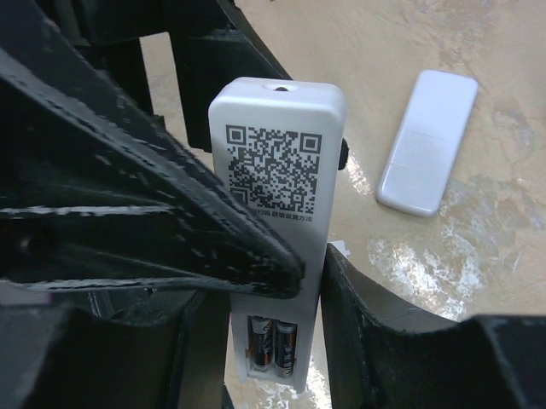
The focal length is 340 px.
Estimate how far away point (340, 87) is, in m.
0.343
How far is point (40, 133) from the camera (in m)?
0.067
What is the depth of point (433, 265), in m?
0.290
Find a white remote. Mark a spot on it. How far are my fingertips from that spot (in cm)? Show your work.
Where the fingertips would meet: at (276, 250), depth ~ 14.9 cm
White remote: at (423, 152), depth ~ 29.4 cm
Ahead = object depth - fingertip depth = 29.4 - 14.9 = 14.5 cm
Right of the fingertips ~ 12.8 cm
Down from the fingertips ~ -6.8 cm
Distance = sqrt(ahead**2 + right**2 + down**2) = sqrt(14.5**2 + 12.8**2 + (-6.8)**2) = 20.5 cm
